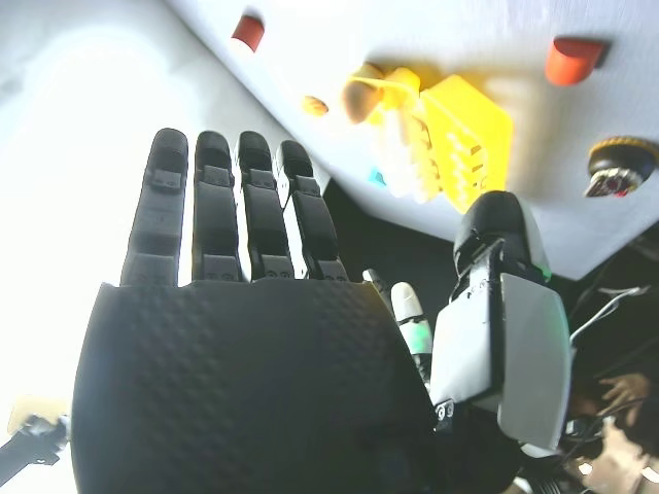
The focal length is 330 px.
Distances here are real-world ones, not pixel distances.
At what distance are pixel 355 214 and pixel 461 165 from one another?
0.587 metres

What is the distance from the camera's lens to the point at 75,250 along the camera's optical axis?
475 millimetres

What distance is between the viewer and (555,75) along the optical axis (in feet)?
0.782

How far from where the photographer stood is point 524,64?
0.269m

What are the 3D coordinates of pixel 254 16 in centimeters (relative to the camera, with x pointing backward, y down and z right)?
(-38.0, -28.8, -9.3)

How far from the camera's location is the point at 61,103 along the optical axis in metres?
0.411

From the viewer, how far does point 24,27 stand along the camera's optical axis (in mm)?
363

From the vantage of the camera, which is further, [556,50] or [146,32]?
[146,32]

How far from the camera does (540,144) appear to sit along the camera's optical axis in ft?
1.145

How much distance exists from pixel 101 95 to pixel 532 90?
52.7 centimetres

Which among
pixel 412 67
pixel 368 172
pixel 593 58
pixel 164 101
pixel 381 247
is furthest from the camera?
pixel 381 247

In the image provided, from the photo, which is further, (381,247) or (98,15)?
(381,247)

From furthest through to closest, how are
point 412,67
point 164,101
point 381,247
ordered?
point 381,247 > point 164,101 > point 412,67

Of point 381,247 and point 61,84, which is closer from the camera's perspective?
point 61,84

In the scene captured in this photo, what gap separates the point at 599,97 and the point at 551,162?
0.367 ft

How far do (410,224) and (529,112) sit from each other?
556 millimetres

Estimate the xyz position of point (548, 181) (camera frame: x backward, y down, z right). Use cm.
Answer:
(-40.3, -9.5, 27.3)

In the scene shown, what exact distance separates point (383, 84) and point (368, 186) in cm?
41.5

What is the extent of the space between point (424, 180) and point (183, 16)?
428 millimetres

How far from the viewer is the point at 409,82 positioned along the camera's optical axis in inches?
13.33

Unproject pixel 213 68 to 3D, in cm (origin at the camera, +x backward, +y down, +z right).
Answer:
(-51.9, -30.6, -19.3)

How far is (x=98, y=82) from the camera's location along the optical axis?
0.427 m

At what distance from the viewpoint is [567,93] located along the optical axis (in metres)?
0.274
